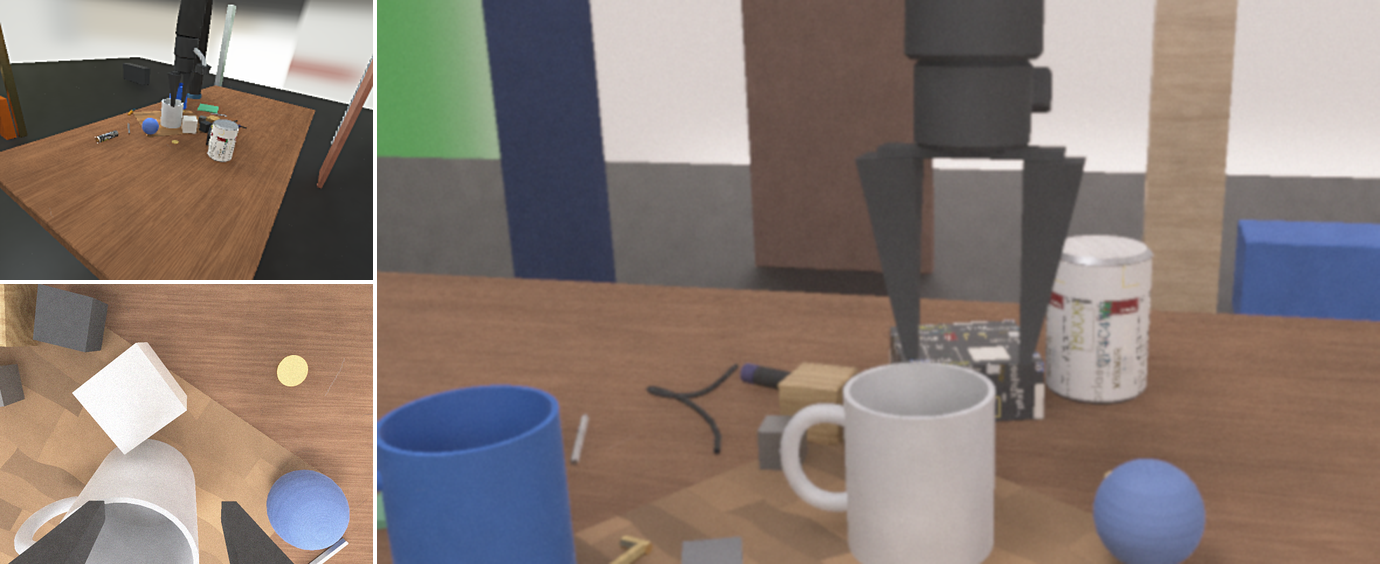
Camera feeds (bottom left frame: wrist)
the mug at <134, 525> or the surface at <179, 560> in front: the surface at <179, 560>
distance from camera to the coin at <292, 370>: 21.7 cm
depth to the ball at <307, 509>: 19.1 cm
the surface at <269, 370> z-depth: 21.9 cm
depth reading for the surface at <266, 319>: 20.9 cm
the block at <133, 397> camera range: 17.4 cm
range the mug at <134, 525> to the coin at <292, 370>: 17.8 cm
